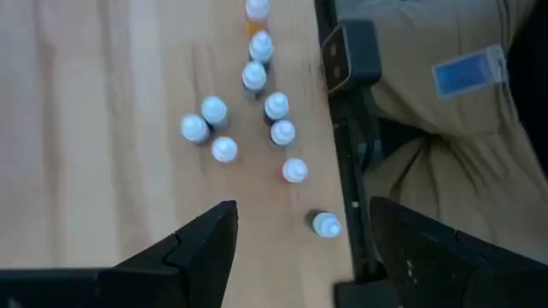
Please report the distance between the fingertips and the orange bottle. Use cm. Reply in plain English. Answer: The distance from the fingertips to the orange bottle is 17.0 centimeters.
